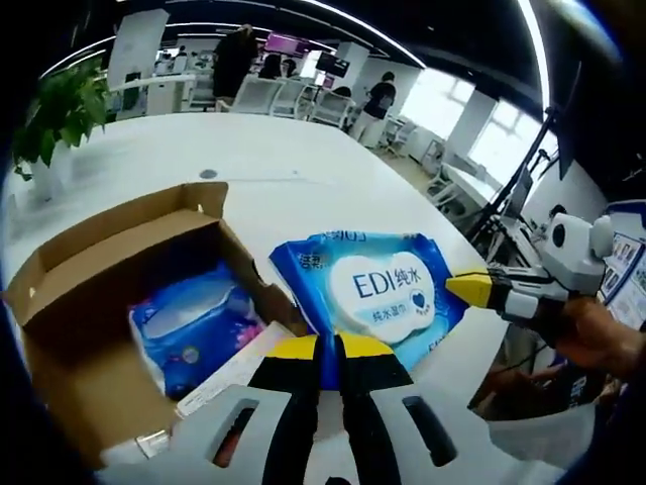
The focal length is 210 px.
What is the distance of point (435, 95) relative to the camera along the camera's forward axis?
402.4 cm

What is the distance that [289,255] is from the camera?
0.438 ft

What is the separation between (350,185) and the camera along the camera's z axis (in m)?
0.56

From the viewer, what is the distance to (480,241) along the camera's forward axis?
1.68 meters

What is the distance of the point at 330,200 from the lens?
18.30 inches

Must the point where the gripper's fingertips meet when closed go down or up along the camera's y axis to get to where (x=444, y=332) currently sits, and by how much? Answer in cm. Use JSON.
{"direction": "down", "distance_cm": 3.1}

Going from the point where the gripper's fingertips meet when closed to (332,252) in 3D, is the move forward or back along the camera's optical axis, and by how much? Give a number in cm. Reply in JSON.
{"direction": "forward", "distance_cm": 2.9}

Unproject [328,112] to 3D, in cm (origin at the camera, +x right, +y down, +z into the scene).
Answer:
(-3.3, -191.2, 278.2)

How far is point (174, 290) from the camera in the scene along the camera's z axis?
0.15 meters

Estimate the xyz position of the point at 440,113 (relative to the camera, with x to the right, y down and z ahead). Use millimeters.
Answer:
(2696, -3124, 4058)

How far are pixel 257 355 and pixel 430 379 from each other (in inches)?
9.42

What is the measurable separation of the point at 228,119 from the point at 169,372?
862 millimetres

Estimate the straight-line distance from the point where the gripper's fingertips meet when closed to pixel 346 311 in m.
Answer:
0.02

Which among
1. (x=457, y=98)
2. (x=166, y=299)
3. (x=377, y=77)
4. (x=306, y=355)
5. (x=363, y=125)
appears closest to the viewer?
(x=306, y=355)

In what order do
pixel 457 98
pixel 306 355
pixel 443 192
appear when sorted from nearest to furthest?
pixel 306 355, pixel 443 192, pixel 457 98

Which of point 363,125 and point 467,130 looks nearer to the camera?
point 363,125

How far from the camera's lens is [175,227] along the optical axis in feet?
0.59

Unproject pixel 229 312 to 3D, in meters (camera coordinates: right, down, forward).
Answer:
(-0.090, 0.064, 0.167)

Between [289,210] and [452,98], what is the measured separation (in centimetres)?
564.3

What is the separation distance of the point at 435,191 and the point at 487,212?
1445 mm

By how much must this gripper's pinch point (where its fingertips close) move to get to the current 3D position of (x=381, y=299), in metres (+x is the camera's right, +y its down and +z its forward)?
(0.039, -0.008, 0.025)

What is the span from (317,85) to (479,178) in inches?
131.06

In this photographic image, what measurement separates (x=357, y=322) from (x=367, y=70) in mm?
7637

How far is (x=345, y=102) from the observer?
2683 millimetres

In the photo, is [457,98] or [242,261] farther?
[457,98]

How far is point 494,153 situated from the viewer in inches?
130.51

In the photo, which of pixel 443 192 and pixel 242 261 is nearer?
pixel 242 261
